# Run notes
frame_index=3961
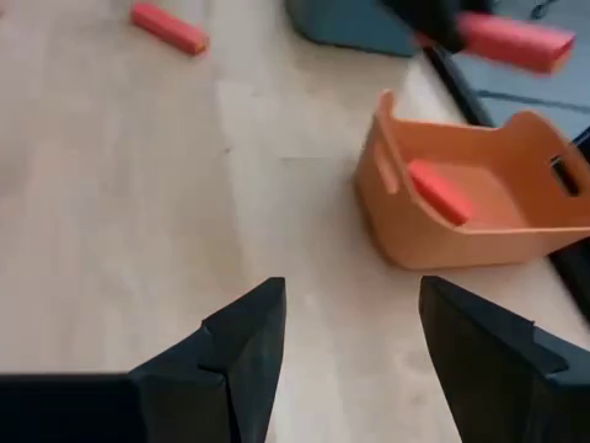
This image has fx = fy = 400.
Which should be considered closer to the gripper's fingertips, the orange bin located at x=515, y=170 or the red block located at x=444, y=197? red block
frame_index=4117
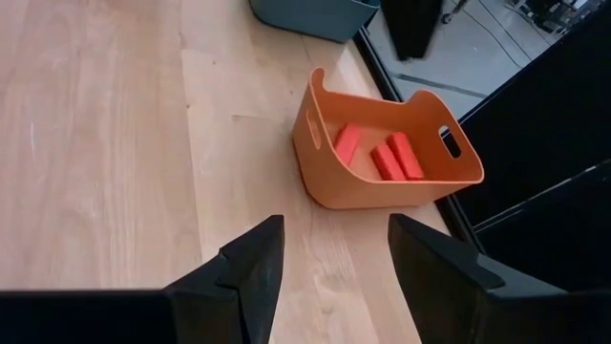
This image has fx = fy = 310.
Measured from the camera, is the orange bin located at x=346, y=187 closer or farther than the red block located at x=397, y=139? closer
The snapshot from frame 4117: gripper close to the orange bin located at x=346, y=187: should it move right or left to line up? right
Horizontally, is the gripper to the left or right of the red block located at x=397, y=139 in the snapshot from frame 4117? left
